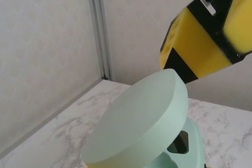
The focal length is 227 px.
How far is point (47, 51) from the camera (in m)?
0.626
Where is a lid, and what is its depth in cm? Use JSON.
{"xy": [139, 126], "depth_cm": 7.4}
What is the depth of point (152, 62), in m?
0.806
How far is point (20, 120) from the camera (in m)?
0.604
